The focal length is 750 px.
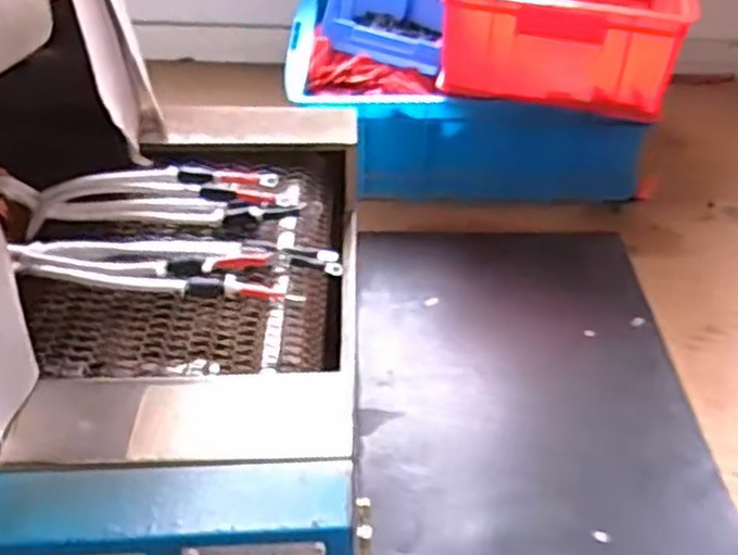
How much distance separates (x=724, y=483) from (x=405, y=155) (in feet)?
1.86

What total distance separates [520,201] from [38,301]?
666 millimetres

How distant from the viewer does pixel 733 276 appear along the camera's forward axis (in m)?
0.99

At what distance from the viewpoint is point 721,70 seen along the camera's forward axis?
143.4 cm

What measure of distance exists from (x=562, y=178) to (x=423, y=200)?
0.662ft

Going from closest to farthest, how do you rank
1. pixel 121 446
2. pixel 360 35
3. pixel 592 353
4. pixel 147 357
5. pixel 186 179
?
pixel 121 446 < pixel 147 357 < pixel 186 179 < pixel 592 353 < pixel 360 35

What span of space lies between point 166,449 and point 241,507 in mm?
69

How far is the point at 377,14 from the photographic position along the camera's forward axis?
119.5 cm

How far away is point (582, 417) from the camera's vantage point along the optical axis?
81.3cm

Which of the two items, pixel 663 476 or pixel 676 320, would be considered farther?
pixel 676 320

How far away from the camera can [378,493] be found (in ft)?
2.43

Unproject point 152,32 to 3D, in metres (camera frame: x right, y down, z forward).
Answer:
(-0.380, -0.432, 1.344)

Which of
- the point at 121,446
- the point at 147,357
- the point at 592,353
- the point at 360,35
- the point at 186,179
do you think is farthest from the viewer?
the point at 360,35

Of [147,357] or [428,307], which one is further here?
[428,307]

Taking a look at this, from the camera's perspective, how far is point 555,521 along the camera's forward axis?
720mm

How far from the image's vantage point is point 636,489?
73.7cm

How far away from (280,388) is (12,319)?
18.0cm

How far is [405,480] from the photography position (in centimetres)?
75.3

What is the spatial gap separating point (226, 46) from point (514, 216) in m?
0.66

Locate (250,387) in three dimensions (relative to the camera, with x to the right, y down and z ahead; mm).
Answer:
(-83, 77, 545)

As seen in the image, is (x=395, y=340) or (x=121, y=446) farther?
(x=395, y=340)

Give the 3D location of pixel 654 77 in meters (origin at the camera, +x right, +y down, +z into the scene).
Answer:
(0.353, -0.246, 0.899)

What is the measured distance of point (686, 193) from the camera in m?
1.10
